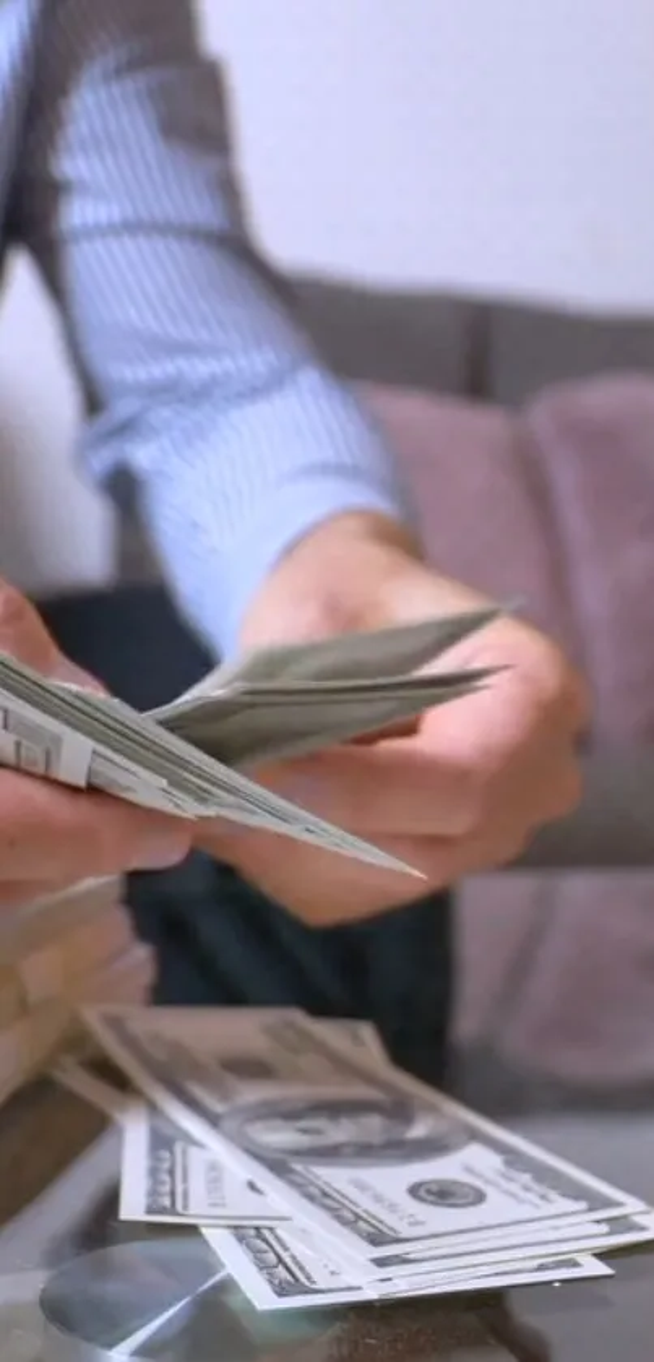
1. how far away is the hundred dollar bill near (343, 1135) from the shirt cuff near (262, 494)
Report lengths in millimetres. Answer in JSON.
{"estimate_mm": 272}
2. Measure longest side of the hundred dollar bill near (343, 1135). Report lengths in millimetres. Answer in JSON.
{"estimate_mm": 146}
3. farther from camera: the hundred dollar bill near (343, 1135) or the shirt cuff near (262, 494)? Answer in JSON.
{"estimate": "shirt cuff"}
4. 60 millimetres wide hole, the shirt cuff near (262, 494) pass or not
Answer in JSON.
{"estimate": false}
